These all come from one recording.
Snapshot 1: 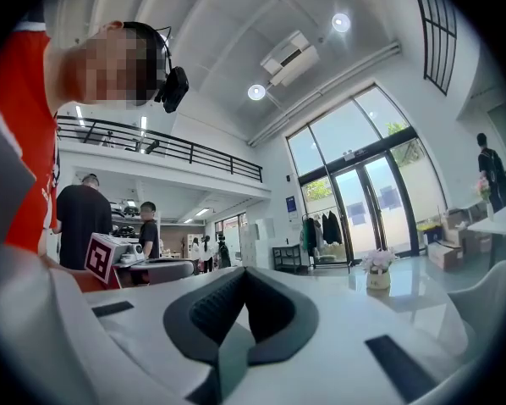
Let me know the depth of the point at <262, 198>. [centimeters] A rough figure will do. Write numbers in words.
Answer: Three hundred ninety-seven centimetres
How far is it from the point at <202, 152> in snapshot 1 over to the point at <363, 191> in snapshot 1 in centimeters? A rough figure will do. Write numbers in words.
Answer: Three hundred ninety-eight centimetres
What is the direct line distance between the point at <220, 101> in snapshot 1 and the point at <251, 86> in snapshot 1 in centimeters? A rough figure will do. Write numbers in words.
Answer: One hundred fifty centimetres
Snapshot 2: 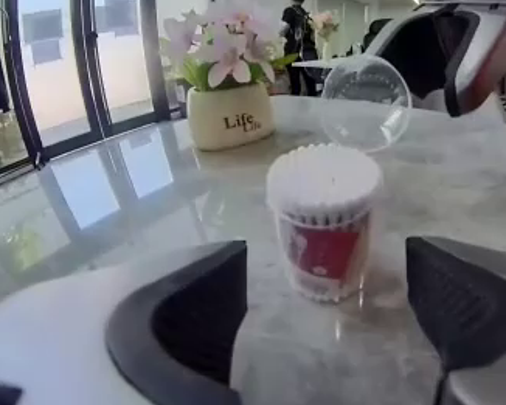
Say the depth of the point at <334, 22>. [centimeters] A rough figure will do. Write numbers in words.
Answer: Ninety-four centimetres
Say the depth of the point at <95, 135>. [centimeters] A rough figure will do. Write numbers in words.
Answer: Two hundred thirty-four centimetres
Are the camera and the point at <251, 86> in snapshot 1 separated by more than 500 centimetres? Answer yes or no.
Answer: No
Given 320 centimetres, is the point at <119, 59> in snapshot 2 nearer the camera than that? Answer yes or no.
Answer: Yes
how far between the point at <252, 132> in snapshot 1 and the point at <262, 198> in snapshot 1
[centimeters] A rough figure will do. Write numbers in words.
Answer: Two hundred seventy-one centimetres
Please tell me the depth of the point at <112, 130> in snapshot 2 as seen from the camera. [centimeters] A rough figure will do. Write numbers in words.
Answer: Two hundred forty-three centimetres
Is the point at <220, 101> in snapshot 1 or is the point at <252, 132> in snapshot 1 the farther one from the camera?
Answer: The point at <252, 132> in snapshot 1
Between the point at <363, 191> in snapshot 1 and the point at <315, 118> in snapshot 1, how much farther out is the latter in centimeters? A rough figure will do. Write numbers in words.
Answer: Eighty centimetres
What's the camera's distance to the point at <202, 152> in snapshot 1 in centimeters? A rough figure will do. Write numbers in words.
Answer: Three hundred three centimetres
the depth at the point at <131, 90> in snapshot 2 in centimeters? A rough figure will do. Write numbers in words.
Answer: Two hundred thirty-seven centimetres
